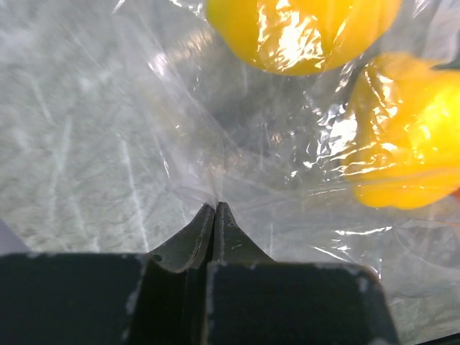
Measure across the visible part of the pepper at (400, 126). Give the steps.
True span: about 11.2 cm
Opposite edges: (400, 53), (400, 208)
Span in pixels = 208 - 53 = 155 px
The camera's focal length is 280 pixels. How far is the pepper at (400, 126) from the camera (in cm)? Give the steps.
Distance from the camera = focal length * true span / span in pixels = 280 * 11.2 / 155 = 20.2 cm
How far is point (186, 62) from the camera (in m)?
0.182
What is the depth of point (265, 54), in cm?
17.6
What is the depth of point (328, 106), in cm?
19.1
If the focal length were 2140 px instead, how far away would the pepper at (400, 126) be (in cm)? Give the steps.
Distance from the camera = focal length * true span / span in pixels = 2140 * 11.2 / 155 = 154.6 cm
